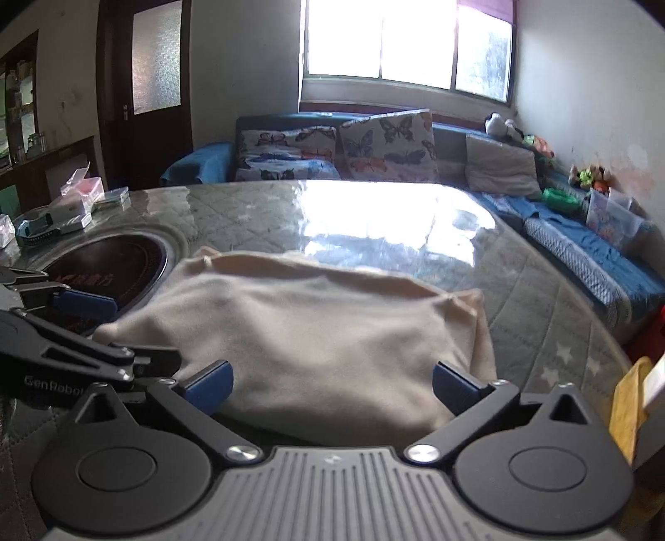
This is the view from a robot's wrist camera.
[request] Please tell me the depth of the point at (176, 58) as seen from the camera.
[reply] 177.4 cm.
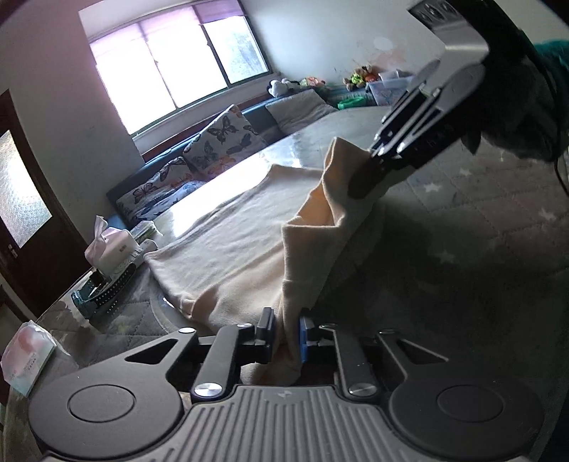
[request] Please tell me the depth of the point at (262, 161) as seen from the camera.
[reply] 58.9 cm.
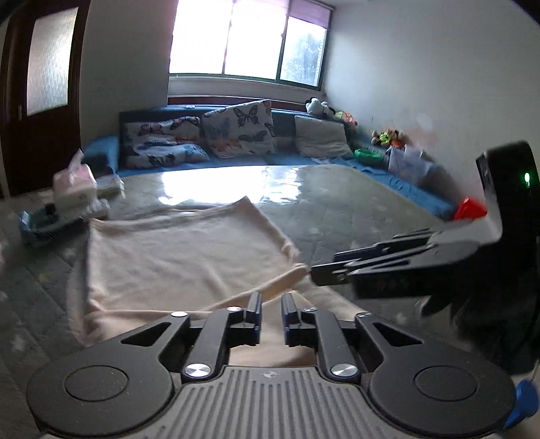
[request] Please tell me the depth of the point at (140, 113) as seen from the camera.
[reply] 160.1 cm.
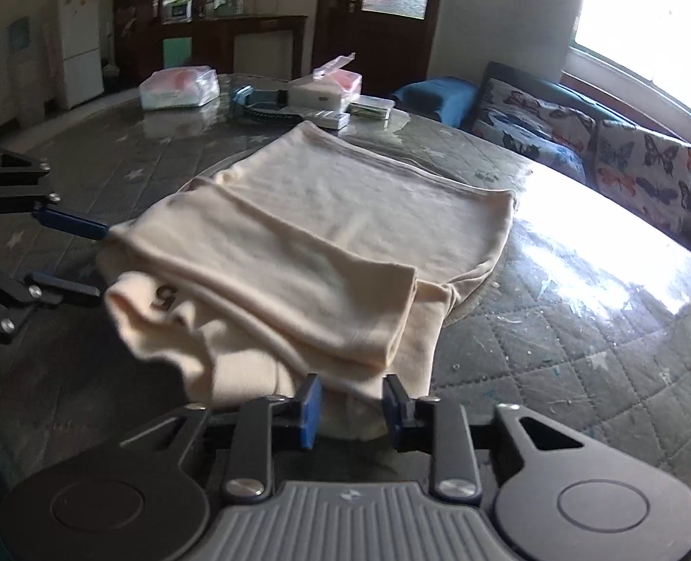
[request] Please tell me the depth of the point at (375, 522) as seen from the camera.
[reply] 4.5 cm.
